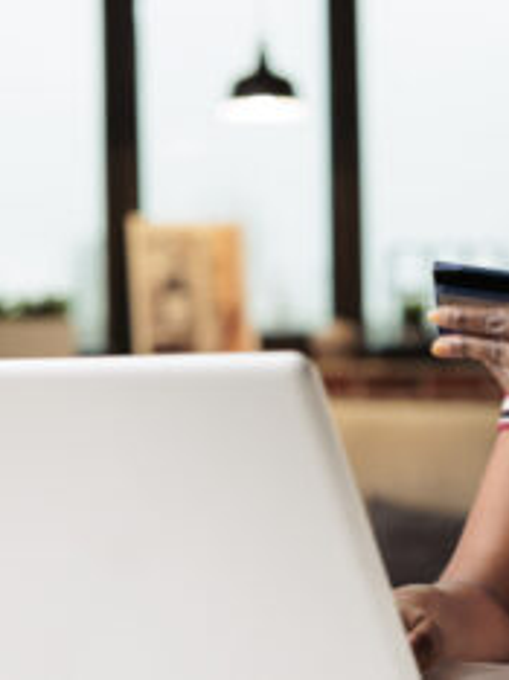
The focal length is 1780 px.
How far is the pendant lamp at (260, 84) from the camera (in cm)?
528.9
